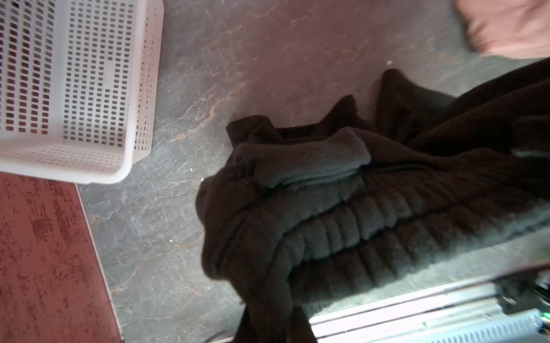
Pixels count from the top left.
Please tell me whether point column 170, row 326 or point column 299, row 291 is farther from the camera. point column 170, row 326
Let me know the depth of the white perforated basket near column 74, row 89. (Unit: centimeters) 38.1
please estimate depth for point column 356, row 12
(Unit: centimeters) 36.3
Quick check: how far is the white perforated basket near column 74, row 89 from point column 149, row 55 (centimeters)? 19.6
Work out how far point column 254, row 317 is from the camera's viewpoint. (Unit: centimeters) 6.5
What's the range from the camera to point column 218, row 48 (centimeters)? 37.4
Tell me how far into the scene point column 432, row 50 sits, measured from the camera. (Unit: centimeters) 36.3
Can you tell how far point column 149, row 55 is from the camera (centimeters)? 32.2
